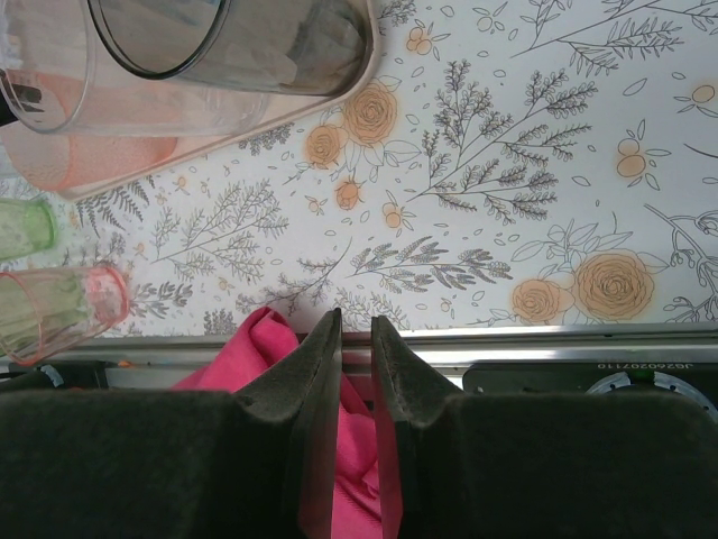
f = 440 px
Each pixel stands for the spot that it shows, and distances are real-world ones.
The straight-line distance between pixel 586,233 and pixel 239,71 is 19.8 cm.
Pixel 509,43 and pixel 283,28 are 13.0 cm apart.
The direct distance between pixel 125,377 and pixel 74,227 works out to 17.1 cm.
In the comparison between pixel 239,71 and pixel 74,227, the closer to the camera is pixel 239,71.
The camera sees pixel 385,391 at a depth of 8.4 cm.
